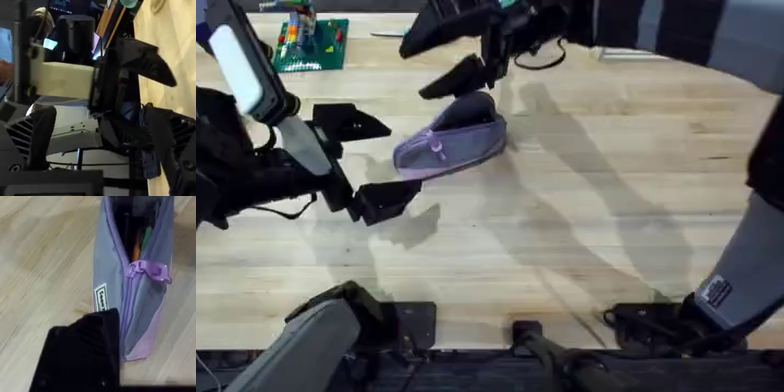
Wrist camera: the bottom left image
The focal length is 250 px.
Looking through the camera, the bag @ [136, 295] is about 24.4 cm away.
Relative to the camera, the spot at pixel [24, 358] sits at a depth of 32.7 cm.
Depth comparison of the spot at pixel [4, 386] and the spot at pixel [42, 223]: the farther is the spot at pixel [42, 223].
Comparing how far the spot at pixel [106, 246] and the spot at pixel [2, 290] are from the camera, the nearer is the spot at pixel [106, 246].
The spot at pixel [24, 358] lies at a distance from the bag @ [136, 295] of about 17.5 cm.
Comparing the spot at pixel [136, 300] with the spot at pixel [178, 267], the nearer to the camera is the spot at pixel [136, 300].
